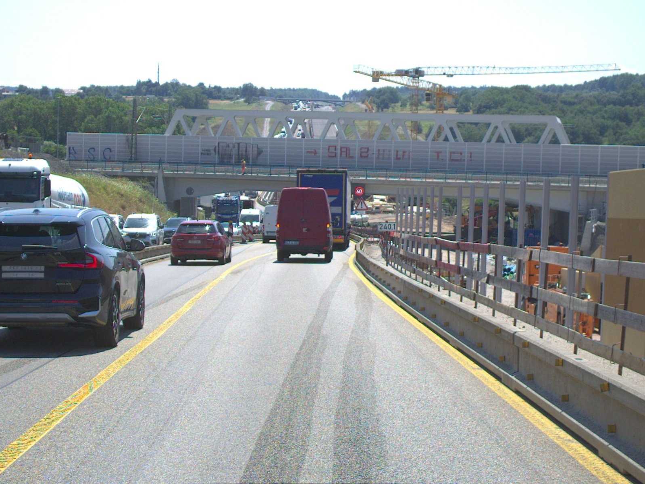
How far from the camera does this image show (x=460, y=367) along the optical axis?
14.6 m

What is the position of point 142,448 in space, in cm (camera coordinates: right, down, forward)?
(-121, 138, 924)

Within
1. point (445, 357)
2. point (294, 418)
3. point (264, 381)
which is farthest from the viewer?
point (445, 357)

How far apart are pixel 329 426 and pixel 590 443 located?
191cm

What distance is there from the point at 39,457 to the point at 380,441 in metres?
2.35

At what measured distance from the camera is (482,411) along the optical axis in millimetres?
11167

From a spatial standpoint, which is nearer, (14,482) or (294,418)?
(14,482)

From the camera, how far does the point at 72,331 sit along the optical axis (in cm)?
1518

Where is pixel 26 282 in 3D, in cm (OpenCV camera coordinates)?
(-314, 43, 1456)

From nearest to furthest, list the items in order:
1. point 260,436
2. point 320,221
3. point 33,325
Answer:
1. point 260,436
2. point 33,325
3. point 320,221

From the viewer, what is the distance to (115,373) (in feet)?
44.5

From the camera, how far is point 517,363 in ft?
43.2

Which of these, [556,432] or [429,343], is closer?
[556,432]

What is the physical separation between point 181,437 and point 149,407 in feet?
4.96

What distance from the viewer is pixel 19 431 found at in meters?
9.86

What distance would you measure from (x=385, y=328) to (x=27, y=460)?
11250 mm

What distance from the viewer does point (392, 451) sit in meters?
9.28

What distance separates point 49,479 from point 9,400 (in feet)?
11.7

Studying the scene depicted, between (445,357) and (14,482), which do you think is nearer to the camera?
(14,482)

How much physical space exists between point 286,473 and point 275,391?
13.4 feet

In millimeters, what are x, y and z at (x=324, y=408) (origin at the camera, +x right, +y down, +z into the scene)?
(17, 1351, 11286)

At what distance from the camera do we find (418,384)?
1313 cm

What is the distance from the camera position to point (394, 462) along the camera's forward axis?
8809 millimetres
